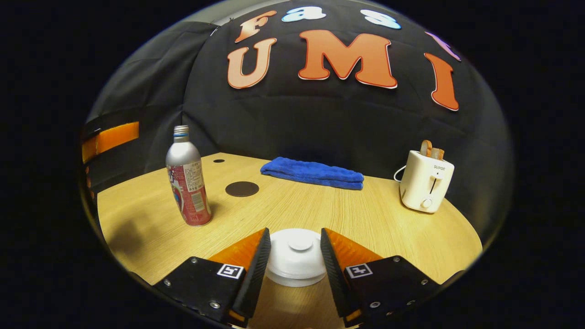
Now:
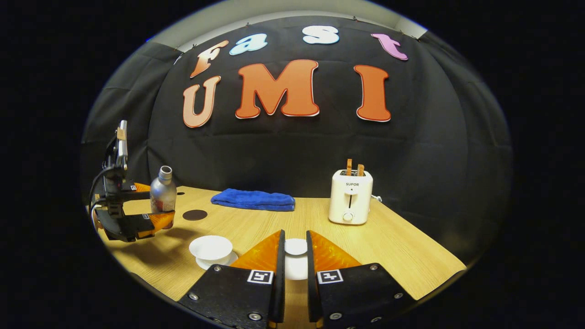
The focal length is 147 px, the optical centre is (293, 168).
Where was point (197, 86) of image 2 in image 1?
[246, 48]
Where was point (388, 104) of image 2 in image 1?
[456, 95]
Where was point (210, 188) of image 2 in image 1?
[256, 156]
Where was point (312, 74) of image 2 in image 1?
[386, 49]
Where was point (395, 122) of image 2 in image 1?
[460, 113]
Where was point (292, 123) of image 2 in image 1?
[366, 92]
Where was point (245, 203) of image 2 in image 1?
[305, 175]
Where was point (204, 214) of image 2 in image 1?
[255, 187]
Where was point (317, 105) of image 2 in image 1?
[395, 79]
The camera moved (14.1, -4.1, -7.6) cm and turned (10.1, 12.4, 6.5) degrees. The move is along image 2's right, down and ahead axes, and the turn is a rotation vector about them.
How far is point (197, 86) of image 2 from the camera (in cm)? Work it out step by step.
Same point in image 1: (246, 48)
Lens distortion: too large to triangulate
Estimated depth ≈ 60.4 cm
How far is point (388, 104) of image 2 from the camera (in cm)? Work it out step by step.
Same point in image 1: (456, 95)
Lens distortion: too large to triangulate
Estimated depth ≈ 46.4 cm
